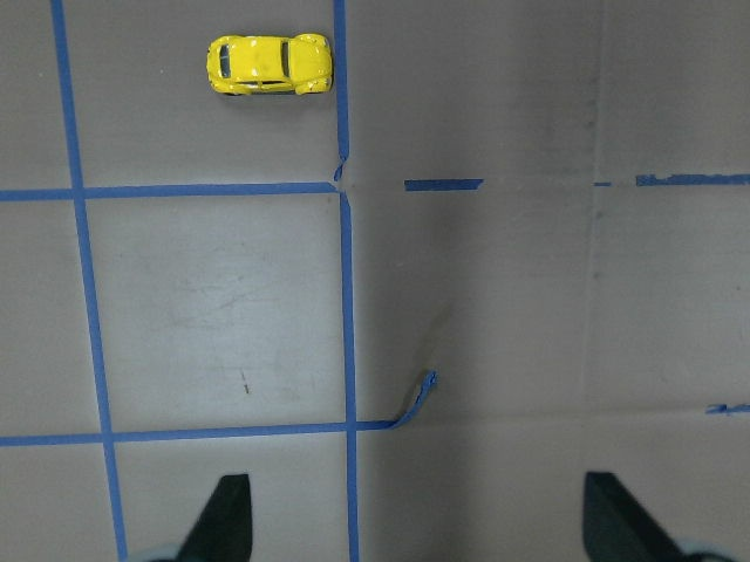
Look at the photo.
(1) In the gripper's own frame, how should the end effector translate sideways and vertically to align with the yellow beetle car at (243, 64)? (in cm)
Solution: left 12.4, then up 20.6
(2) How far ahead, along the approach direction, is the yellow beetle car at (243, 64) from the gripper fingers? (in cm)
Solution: 30.8
